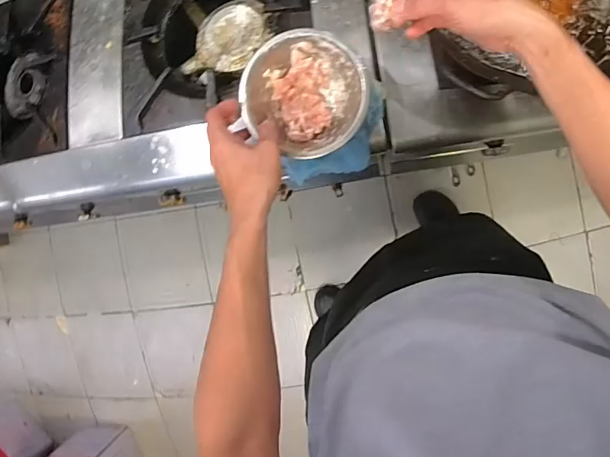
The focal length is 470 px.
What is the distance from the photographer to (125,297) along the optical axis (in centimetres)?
143.5

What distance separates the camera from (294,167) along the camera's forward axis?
1.986ft

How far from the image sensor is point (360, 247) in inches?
52.56

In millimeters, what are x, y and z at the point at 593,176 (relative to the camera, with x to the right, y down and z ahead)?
(237, -38, 335)

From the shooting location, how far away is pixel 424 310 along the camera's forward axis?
402 mm

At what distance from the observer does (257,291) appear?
0.456 meters

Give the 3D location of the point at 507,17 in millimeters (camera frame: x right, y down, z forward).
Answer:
(161, -173, 330)

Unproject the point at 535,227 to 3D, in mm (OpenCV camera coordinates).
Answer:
(709, 10, 1334)

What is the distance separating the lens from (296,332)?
1.427 meters

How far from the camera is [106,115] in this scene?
2.132ft

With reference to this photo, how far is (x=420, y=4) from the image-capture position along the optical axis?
14.13 inches

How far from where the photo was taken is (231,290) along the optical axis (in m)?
0.447

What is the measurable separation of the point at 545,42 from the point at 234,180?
0.325 metres
